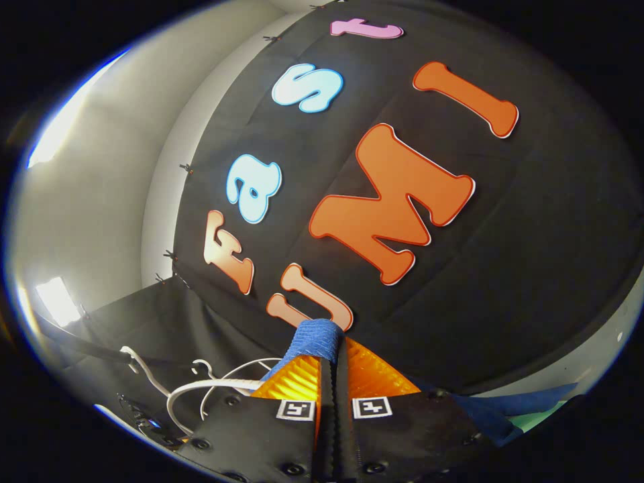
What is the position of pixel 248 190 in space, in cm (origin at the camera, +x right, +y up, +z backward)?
(-26.0, 20.3, -70.9)

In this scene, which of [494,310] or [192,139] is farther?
[192,139]

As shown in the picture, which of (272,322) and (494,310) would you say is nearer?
(494,310)

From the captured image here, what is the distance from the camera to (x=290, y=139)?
593 mm

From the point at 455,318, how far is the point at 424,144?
0.573m

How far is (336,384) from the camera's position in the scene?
85 millimetres

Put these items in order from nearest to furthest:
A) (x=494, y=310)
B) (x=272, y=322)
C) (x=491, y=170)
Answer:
(x=491, y=170)
(x=494, y=310)
(x=272, y=322)

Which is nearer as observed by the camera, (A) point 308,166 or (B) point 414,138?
(B) point 414,138

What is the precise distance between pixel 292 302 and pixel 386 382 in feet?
2.208

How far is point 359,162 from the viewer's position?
1.729ft

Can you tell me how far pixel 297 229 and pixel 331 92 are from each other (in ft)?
1.630

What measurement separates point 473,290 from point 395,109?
60.6cm

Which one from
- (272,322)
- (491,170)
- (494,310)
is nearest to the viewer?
(491,170)

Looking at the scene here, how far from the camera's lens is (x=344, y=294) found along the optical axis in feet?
2.084

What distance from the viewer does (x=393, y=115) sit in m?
0.447

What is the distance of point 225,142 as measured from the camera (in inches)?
28.54

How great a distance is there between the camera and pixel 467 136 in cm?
38.4

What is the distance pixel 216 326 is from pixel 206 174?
30.82 inches

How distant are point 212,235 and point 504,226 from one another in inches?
41.29

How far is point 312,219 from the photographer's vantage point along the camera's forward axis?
622 millimetres

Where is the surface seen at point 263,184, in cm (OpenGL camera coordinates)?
(-19.4, 21.4, -67.3)

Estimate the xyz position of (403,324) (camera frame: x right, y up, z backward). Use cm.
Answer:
(25.1, -29.1, -58.5)

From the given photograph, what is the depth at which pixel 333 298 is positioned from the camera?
2.128 ft
